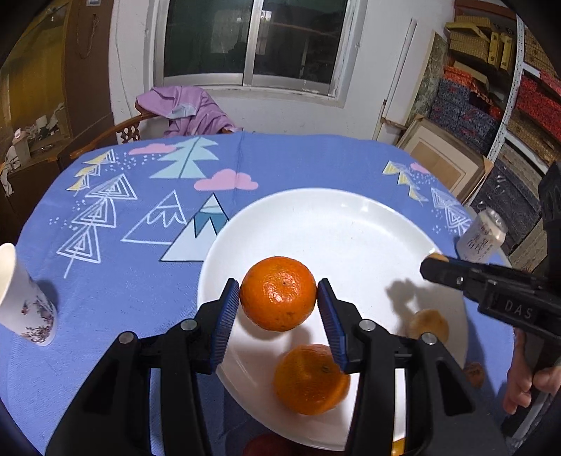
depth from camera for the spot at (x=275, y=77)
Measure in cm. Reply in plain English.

The camera is 103.6 cm from the spot at (x=275, y=77).

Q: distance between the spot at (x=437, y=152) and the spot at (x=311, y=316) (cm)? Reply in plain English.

132.8 cm

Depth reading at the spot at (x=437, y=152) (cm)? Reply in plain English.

Estimated at 95.3 cm.

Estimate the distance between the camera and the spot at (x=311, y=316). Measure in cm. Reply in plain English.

Close to 16.5 cm.

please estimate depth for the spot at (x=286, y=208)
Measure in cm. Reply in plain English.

The camera is 22.6 cm from the spot at (x=286, y=208).

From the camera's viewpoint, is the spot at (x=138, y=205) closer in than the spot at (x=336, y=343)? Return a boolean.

false

